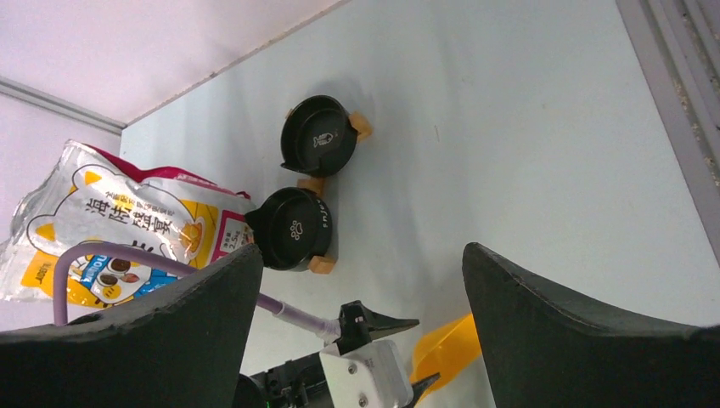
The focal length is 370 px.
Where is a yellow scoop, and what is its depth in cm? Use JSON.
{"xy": [446, 352], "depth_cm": 41.0}
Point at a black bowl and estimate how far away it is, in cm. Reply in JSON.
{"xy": [318, 139], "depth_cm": 59.9}
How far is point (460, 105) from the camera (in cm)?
51.4
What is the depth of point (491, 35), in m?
0.515
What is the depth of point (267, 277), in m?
0.621
